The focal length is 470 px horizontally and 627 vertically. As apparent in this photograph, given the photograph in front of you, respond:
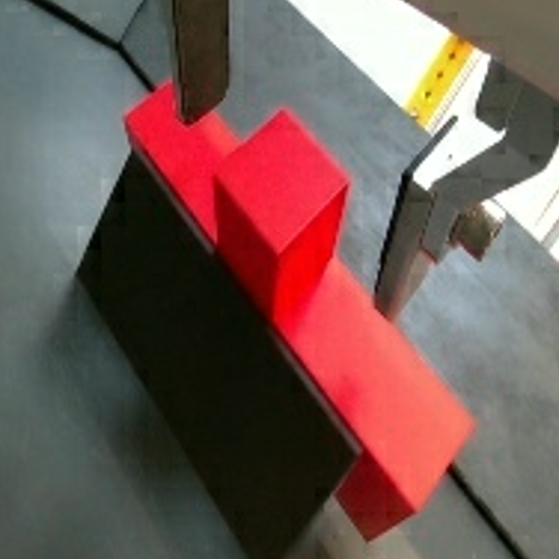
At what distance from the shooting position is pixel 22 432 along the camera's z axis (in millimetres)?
126

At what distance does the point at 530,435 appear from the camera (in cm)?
36.2

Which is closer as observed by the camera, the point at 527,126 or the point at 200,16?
the point at 527,126

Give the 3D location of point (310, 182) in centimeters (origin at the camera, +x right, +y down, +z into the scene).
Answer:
(0.9, -2.2, 13.9)

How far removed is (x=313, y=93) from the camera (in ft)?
1.60

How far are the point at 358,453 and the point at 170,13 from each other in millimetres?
112

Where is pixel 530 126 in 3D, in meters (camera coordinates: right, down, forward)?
(0.044, -0.020, 0.083)

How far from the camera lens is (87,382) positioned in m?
0.16

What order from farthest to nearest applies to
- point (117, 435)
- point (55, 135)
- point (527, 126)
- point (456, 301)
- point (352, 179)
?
point (352, 179)
point (456, 301)
point (55, 135)
point (117, 435)
point (527, 126)

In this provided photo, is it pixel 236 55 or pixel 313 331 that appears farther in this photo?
pixel 236 55

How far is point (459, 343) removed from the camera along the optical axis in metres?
0.39

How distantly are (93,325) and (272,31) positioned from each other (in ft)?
1.36

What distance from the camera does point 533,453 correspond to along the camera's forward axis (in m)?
0.36

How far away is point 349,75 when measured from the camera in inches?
19.79

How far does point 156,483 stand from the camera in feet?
0.49

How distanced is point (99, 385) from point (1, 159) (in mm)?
106

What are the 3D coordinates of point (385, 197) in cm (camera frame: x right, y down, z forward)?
(9.8, -5.7, 44.1)

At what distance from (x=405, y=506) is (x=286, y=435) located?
0.04m

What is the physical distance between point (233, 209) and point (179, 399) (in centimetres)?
6.1

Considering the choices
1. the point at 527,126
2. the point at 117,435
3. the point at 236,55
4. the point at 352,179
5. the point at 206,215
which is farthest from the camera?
the point at 236,55

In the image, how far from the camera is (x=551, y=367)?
0.39m

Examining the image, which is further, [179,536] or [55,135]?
[55,135]

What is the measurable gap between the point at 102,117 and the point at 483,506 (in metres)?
0.35
